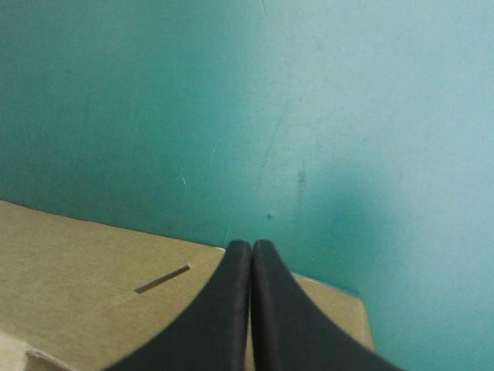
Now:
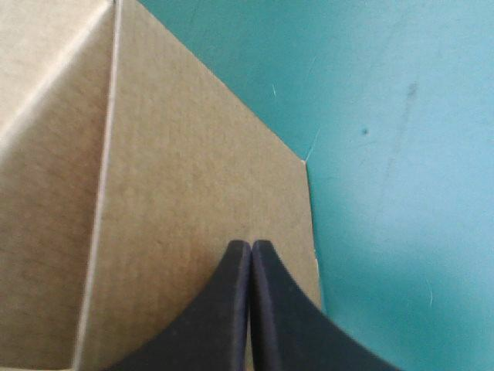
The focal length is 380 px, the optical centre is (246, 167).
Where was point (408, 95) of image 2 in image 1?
[299, 182]
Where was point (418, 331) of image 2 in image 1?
out of view
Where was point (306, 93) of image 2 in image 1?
[214, 183]
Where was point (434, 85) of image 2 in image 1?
[318, 173]
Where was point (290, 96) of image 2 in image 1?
[200, 186]
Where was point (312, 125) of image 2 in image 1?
[224, 213]
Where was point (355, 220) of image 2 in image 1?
hidden
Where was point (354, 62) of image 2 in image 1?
[251, 152]
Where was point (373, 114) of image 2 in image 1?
[273, 201]
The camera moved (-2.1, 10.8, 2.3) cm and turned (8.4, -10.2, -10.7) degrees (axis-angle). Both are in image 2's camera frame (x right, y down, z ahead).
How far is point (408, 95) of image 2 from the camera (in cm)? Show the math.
Match in image 1: (299, 182)
Lens distortion: small
Without the rotation = (299, 182) rotated by (-8.4, 10.2, 10.7) degrees = (363, 257)
Shift in y = 257 − 95 = 162 px
Pixels from centre = 257 − 167 = 90 px
Depth = (focal length × move down − pixels from centre × move ahead) / shift = (380 × 10.8 − 90 × 2.3) / 162 = (4104 − 207) / 162 = 3897 / 162 = 24.1 cm
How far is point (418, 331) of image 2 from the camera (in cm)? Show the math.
Match in image 1: out of view, so can't triangulate
Depth ≈ 20.8 cm
